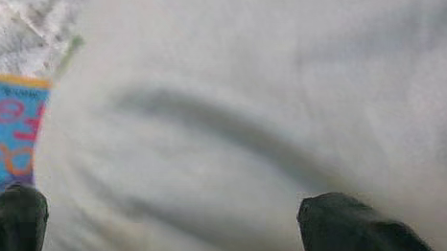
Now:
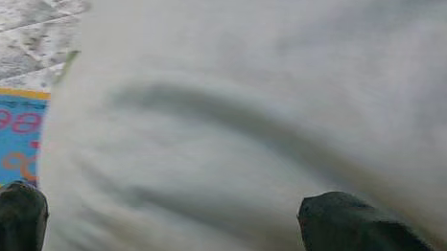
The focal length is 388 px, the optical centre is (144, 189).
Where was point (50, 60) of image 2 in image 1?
[54, 37]
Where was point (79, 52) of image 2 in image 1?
[82, 42]
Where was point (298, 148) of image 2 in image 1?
[309, 173]
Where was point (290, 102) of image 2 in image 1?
[304, 122]
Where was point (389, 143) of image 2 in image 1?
[409, 177]
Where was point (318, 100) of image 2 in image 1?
[335, 122]
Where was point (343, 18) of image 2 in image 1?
[370, 31]
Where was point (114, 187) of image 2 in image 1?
[111, 195]
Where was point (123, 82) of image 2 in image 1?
[126, 83]
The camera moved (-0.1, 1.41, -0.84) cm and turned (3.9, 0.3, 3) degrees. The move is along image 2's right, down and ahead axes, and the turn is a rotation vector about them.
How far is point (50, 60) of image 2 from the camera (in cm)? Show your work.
Match in image 1: (54, 37)
Lens distortion: small
With the camera's turn undone = (54, 37) rotated by (-3.9, -0.3, -3) degrees = (47, 71)
Shift in y = 71 - 60 = 11 px
Pixels from centre = 71 - 189 = -118 px
Depth = (focal length * move down - pixels from centre * move ahead) / shift = (388 * 1.41 - (-118) * (-0.84)) / 11 = (547.08 - 99.12) / 11 = 447.96 / 11 = 40.7 cm
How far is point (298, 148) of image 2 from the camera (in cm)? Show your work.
Match in image 1: (309, 173)
Lens distortion: small
With the camera's turn undone = (309, 173) rotated by (-3.9, -0.3, -3) degrees = (306, 191)
Shift in y = 191 - 148 = 43 px
Pixels from centre = 191 - 189 = 2 px
Depth = (focal length * move down - pixels from centre * move ahead) / shift = (388 * 1.41 - 2 * (-0.84)) / 43 = (547.08 - (-1.68)) / 43 = 548.76 / 43 = 12.8 cm
